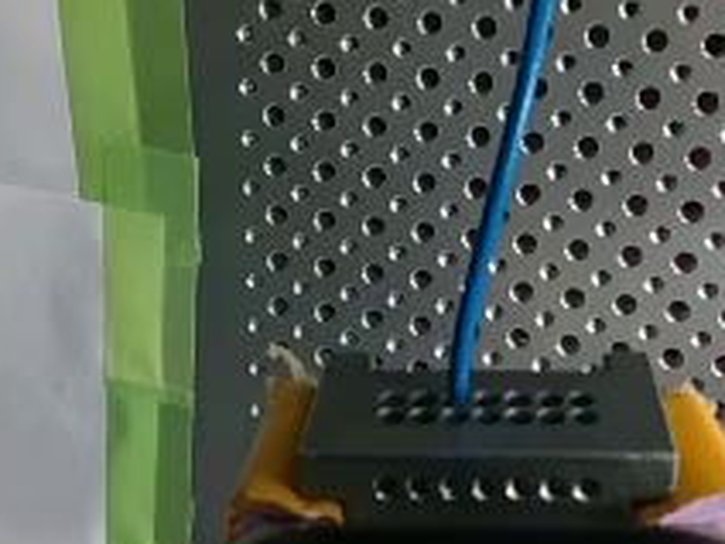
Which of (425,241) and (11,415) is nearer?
(425,241)

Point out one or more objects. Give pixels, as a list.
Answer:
- thin blue cable (514, 121)
- dark grey rectangular connector (490, 429)

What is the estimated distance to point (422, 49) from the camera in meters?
0.373

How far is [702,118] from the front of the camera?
0.352 meters

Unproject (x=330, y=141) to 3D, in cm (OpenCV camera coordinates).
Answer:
(-1.2, -5.0, 39.6)

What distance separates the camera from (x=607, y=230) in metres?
0.380

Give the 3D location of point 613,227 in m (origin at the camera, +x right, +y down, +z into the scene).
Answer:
(0.094, -0.017, 0.379)

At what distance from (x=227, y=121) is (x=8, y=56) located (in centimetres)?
9.2

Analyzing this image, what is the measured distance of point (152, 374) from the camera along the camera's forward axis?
1.511ft

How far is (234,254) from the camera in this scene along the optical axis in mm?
427

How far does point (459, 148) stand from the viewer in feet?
1.254

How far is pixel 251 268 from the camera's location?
42.7 centimetres

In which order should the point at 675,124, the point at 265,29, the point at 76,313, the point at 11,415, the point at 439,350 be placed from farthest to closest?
the point at 11,415 > the point at 76,313 > the point at 439,350 > the point at 265,29 > the point at 675,124

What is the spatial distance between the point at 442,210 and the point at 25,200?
17.7 centimetres

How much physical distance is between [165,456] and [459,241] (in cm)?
17.6

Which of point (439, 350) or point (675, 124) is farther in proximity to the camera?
point (439, 350)

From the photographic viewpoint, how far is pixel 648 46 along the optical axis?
1.151 ft

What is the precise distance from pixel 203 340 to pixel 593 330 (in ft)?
0.541
